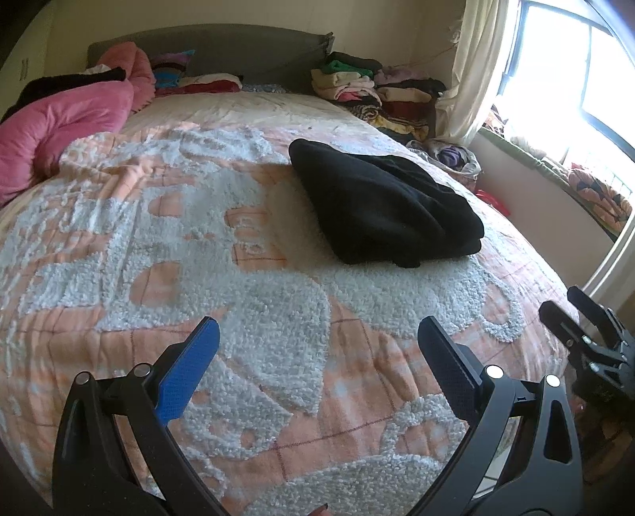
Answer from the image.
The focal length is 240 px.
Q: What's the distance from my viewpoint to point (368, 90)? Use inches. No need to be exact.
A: Looks like 55 inches.
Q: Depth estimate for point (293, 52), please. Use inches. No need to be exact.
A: That's 58 inches.
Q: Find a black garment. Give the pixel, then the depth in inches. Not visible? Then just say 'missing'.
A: (381, 206), 9 inches
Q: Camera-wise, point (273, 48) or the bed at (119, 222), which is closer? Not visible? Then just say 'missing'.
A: The bed at (119, 222) is in front.
